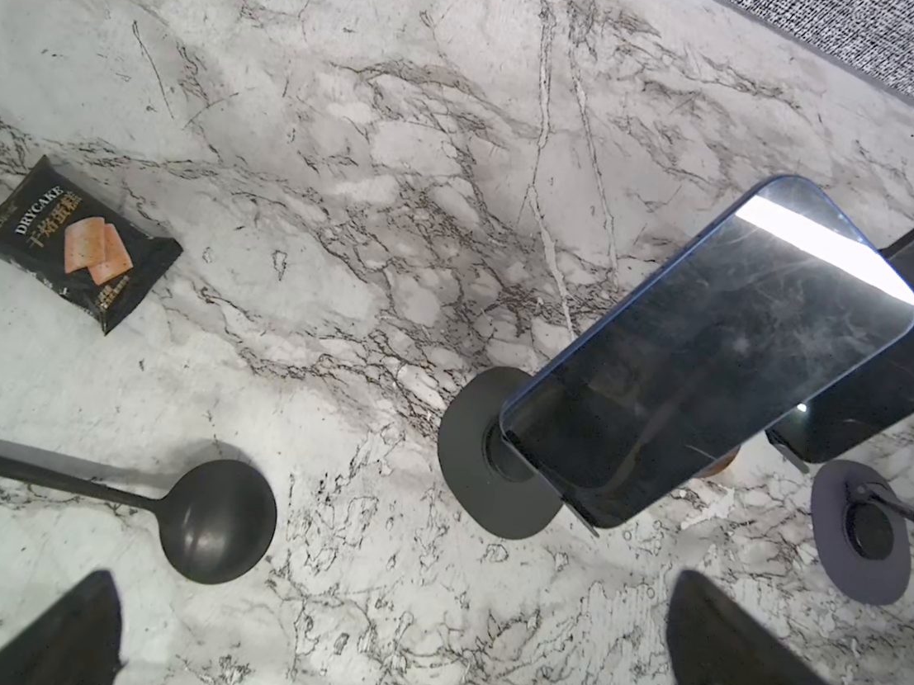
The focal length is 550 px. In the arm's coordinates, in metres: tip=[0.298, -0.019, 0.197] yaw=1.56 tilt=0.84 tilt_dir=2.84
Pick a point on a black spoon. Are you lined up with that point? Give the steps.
Black spoon: at (219, 519)
Where the gripper would land if it went straight down: (270, 526)
Offset right in the picture ≈ -0.022 m
Offset up in the picture ≈ 0.004 m
Picture right, in the arm's axes = (cos(yaw), sin(yaw)) = (cos(1.56), sin(1.56)) = (0.011, 1.000)
Picture up, in the arm's axes = (-sin(yaw), cos(yaw)) = (-1.000, 0.011)
Move = offset right × picture right + offset up × picture up = -0.022 × (0.011, 1.000) + 0.004 × (-1.000, 0.011) = (-0.004, -0.022) m
New position = tip + move = (0.298, -0.019) + (-0.004, -0.022) = (0.294, -0.041) m
Distance to move = √((-0.004)² + (-0.022)²) = 0.022 m
Lined up (within 0.02 m)? 0.022 ≥ 0.02, so no
